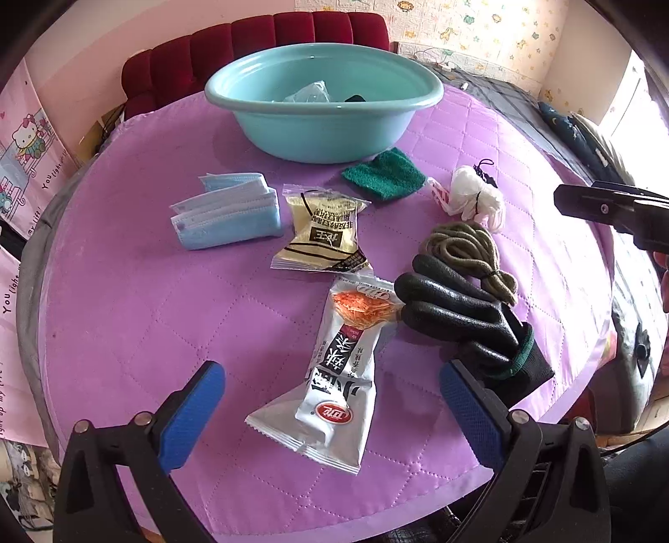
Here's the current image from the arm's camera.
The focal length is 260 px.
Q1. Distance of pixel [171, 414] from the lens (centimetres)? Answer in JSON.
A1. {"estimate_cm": 6.7}

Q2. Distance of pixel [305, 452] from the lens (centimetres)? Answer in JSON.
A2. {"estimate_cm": 12.6}

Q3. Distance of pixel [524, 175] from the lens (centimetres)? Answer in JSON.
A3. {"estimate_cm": 26.8}

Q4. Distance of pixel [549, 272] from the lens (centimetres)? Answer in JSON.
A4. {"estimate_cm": 20.8}

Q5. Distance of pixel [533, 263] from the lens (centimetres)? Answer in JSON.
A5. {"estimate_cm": 21.2}

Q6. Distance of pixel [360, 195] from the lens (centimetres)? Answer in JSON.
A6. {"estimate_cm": 24.6}

